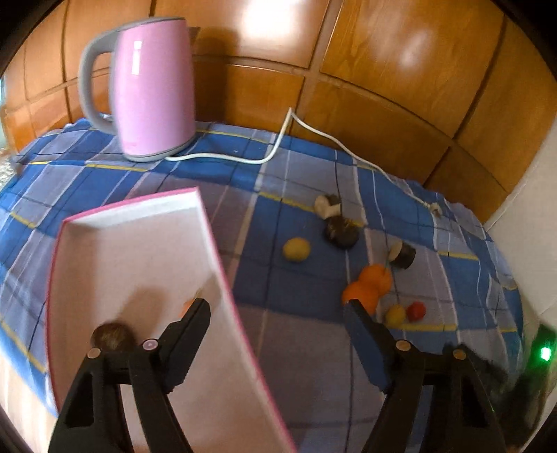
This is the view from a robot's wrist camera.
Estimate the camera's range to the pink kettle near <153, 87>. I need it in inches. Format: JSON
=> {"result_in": 8.1}
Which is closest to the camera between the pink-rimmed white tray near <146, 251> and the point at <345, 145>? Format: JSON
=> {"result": "pink-rimmed white tray near <146, 251>"}
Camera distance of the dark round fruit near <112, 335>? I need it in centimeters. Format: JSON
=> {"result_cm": 12.1}
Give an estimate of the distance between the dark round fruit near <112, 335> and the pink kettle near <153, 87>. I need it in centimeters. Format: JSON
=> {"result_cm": 30.8}
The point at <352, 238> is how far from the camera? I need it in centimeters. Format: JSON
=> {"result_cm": 26.0}
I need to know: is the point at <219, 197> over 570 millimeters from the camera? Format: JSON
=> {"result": false}
